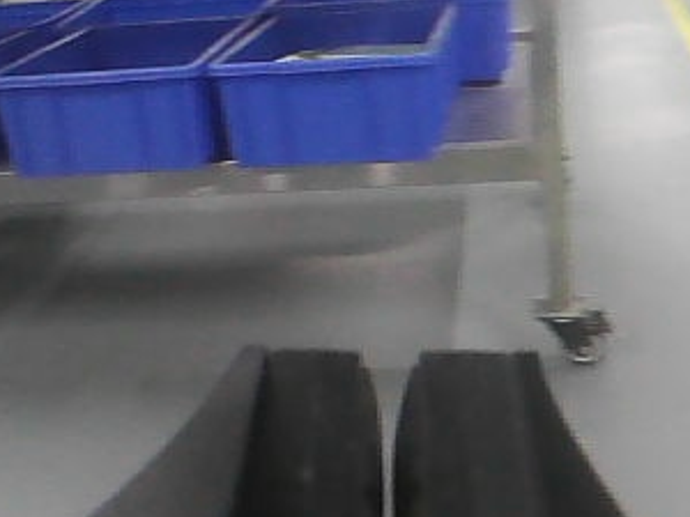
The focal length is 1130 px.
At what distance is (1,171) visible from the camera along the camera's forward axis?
1.898 meters

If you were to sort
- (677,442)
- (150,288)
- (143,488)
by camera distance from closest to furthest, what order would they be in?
(143,488) < (677,442) < (150,288)

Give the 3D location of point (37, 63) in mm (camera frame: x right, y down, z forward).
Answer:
(-542, -345, 1983)

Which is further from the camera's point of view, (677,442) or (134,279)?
(134,279)

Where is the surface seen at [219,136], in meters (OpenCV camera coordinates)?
(-0.203, -0.197, 1.822)

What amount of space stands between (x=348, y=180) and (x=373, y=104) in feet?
0.434

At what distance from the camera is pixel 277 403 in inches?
4.12

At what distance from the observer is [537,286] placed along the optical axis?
7.104ft

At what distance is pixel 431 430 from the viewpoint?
96 mm

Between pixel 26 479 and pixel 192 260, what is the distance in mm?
759

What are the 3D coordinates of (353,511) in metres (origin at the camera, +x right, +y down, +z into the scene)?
(0.001, 0.020, 0.094)

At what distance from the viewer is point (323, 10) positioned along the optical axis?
219.0cm

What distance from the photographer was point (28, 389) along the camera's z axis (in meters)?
2.034

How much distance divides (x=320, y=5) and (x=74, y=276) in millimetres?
795

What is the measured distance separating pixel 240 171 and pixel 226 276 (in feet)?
1.987

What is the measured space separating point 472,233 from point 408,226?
0.148 meters

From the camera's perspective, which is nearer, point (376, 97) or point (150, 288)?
point (376, 97)

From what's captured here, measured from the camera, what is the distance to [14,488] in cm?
177.4

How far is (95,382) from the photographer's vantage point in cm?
203.4

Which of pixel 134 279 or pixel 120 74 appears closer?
pixel 120 74

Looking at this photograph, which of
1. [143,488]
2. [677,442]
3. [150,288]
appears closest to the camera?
[143,488]

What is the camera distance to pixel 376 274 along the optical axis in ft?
7.490

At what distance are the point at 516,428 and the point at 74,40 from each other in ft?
7.029
